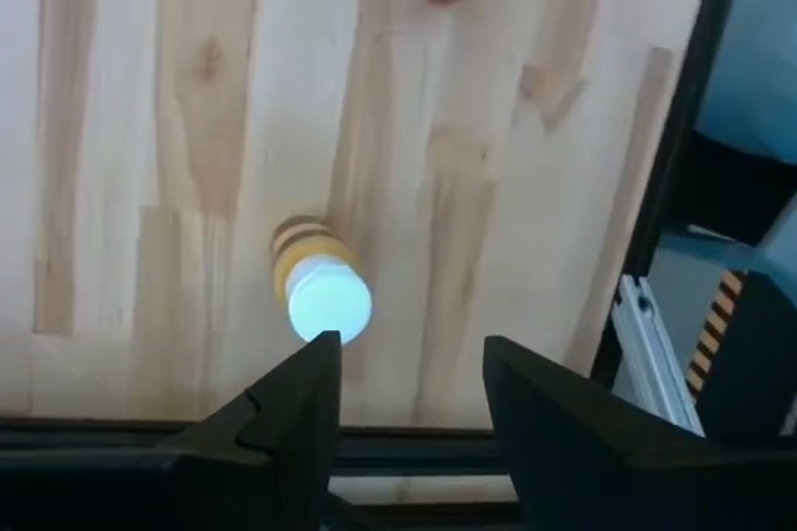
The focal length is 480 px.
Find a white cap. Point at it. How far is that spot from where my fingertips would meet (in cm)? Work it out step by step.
Where the fingertips would meet: pixel (414, 353), depth ≈ 11.0 cm
White cap: pixel (328, 292), depth ≈ 15.1 cm
Ahead = object depth - fingertip depth = 15.1 - 11.0 = 4.1 cm
Right of the fingertips ≈ -2.3 cm
Down from the fingertips ≈ -1.2 cm
Distance = √(ahead² + right² + down²) = √(4.1² + (-2.3)² + (-1.2)²) = 4.9 cm
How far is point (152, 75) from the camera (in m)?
0.209
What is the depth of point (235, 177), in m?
0.228
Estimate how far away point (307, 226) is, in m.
0.231
